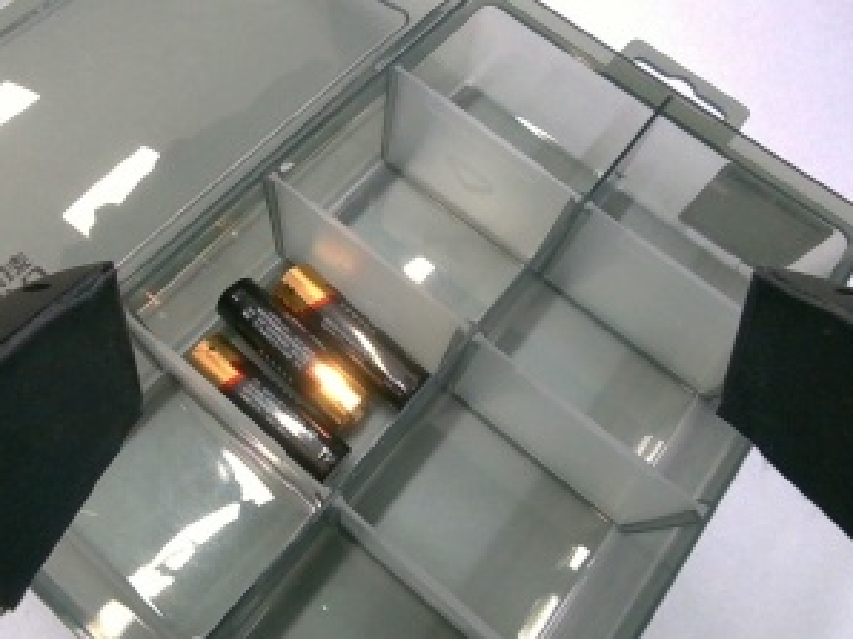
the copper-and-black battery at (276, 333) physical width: 1.4 centimeters
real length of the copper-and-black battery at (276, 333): 5.0 centimeters
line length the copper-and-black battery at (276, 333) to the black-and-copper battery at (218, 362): 1.7 centimeters
